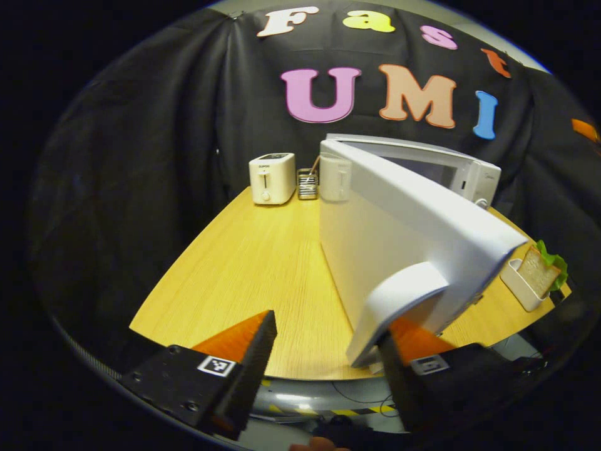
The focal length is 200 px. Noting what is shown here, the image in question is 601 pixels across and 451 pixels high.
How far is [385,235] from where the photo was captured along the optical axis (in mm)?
141

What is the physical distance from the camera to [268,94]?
62.7 centimetres

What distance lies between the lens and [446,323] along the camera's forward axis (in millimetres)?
77

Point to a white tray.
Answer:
(517, 288)

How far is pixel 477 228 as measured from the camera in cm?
6.2

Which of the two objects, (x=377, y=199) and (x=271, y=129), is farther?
(x=271, y=129)

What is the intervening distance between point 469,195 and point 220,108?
3.014 feet

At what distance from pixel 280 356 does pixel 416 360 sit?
0.655 feet

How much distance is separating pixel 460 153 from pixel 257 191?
589mm

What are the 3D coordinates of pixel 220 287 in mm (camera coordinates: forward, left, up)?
(317, 144, -122)

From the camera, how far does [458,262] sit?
7.1cm

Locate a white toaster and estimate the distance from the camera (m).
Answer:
(272, 178), 0.572 m

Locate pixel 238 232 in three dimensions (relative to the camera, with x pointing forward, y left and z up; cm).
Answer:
(48.7, 15.6, -2.0)

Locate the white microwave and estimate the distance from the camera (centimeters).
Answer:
(464,172), 30.7 centimeters

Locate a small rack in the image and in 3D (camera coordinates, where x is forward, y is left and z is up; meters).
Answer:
(307, 185), at (0.652, -0.022, 0.152)

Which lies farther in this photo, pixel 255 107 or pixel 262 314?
pixel 255 107

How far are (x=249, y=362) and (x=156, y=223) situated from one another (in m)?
0.63

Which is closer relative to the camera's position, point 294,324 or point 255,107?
point 294,324

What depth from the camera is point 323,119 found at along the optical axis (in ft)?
2.20

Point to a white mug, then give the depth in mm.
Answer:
[335, 178], 255 mm

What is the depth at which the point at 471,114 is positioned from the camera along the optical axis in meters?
0.49

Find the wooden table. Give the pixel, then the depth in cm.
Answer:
(248, 269), 36.3 cm

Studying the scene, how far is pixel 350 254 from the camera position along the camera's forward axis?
0.23m
